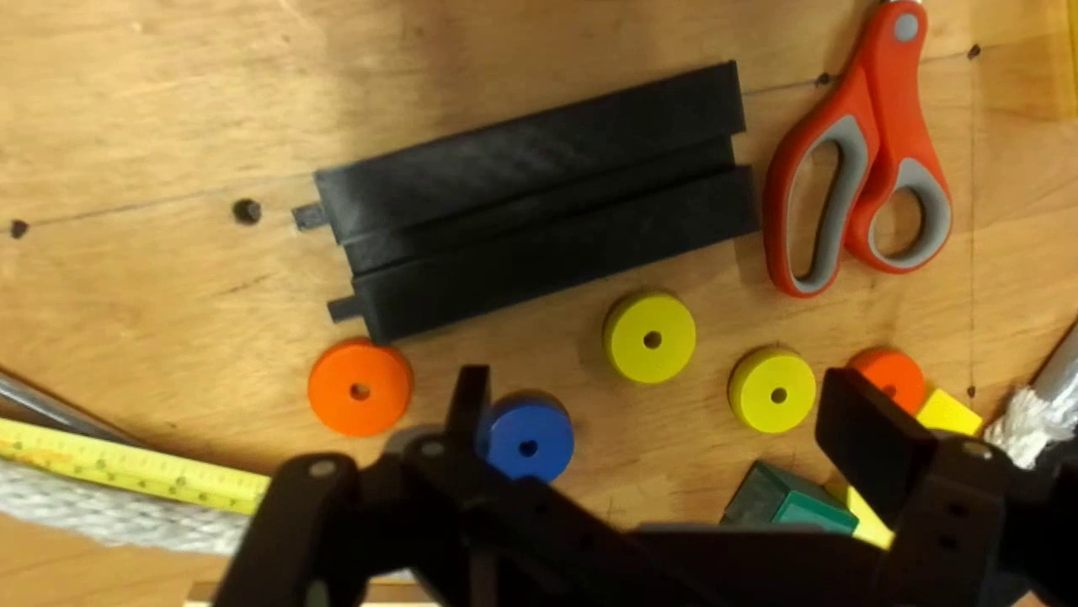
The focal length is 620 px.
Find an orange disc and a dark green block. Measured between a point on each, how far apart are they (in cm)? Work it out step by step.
Orange disc: at (360, 373), depth ≈ 22.6 cm
Dark green block: at (780, 498), depth ≈ 25.3 cm
Offset in the image plane ≈ 17.2 cm
Depth offset = 25.3 - 22.6 = 2.7 cm
Distance = sqrt(offset in the image plane^2 + depth offset^2) = sqrt(17.2^2 + 2.7^2) = 17.4 cm
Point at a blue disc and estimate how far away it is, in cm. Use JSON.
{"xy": [525, 432], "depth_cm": 24.3}
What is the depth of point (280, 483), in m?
0.102
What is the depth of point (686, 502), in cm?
27.6
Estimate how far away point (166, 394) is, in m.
0.225
